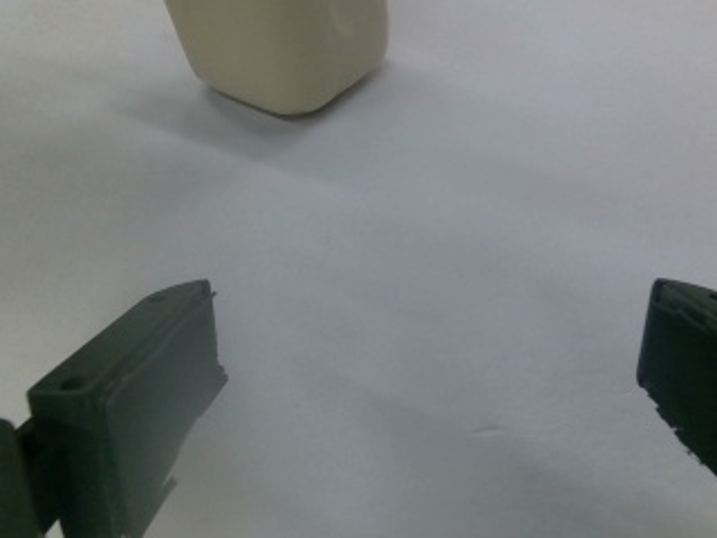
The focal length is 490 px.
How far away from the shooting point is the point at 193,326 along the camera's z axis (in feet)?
0.287

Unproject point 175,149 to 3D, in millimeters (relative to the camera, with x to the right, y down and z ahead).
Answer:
(-82, -54, 223)

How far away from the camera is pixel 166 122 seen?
0.777 ft

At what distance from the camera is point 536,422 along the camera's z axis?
134 millimetres

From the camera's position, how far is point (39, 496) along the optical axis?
2.41 inches

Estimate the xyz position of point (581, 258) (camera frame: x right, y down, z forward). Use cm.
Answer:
(7.9, -0.4, 16.7)

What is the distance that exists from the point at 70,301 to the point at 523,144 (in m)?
0.187

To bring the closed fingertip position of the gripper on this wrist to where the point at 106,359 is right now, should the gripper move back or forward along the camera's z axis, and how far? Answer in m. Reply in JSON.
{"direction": "back", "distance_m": 0.043}

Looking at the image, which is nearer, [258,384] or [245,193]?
[258,384]

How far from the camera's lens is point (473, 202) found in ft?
0.618

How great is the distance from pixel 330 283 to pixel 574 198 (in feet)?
0.332

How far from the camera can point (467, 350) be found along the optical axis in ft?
0.489

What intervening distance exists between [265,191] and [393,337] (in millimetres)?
86

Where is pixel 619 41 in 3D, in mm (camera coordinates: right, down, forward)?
(142, -124, 256)

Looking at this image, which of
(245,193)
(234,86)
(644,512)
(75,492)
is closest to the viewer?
(75,492)

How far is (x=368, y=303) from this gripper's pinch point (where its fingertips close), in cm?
5.3

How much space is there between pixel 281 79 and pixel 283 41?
0.056 feet

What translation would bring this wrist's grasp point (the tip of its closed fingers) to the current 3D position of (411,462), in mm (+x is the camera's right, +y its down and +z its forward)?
(-1, 46, 18)

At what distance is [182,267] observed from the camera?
0.588 ft

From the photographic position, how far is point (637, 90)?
22.7 cm

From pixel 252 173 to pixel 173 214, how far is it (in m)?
0.036

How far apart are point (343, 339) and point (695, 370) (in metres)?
0.099

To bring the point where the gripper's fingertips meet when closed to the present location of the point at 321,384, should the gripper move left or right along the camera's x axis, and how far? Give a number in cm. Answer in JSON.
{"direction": "left", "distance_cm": 2.6}

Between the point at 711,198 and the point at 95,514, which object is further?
the point at 711,198

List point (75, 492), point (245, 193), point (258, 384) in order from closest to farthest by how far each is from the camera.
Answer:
point (75, 492) < point (258, 384) < point (245, 193)

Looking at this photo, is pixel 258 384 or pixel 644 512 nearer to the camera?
pixel 644 512

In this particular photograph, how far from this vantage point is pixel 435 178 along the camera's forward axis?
0.651 ft
